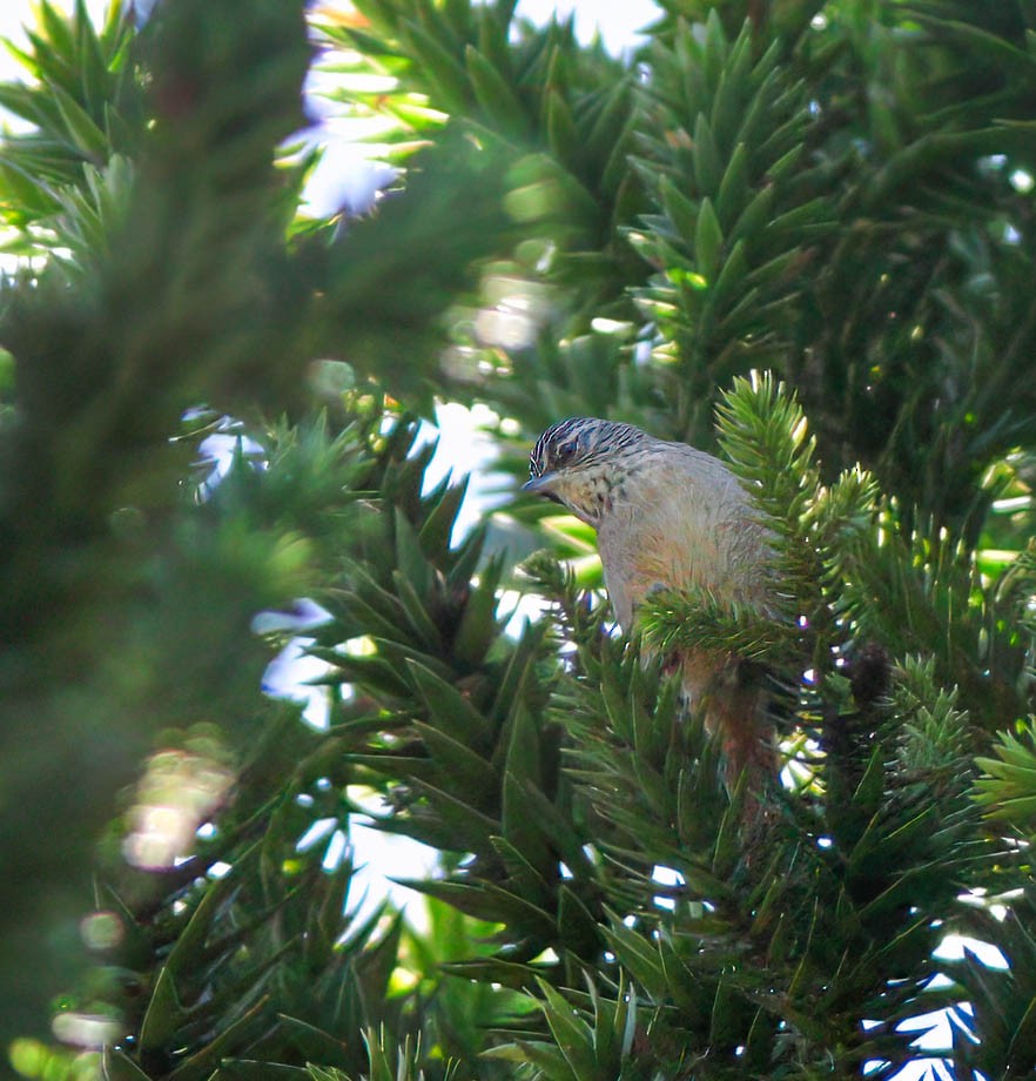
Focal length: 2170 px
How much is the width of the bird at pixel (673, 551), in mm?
roughly 39 millimeters
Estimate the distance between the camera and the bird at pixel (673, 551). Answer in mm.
roughly 509 millimeters
